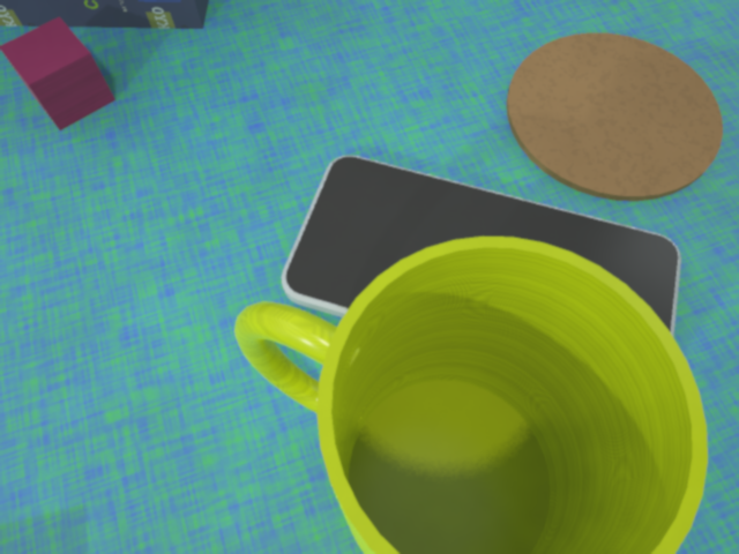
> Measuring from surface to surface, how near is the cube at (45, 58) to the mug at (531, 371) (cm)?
Roughly 17.2 cm.
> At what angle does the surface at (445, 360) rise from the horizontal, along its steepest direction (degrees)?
Roughly 90 degrees.
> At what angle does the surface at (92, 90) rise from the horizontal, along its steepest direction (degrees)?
Roughly 90 degrees.
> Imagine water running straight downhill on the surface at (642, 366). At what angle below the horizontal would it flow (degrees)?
Roughly 90 degrees.
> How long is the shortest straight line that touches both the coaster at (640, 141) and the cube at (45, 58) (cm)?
Roughly 19.6 cm.
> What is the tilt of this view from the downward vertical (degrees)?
Roughly 26 degrees.
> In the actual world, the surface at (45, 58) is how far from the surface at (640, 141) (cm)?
Roughly 27.9 cm.
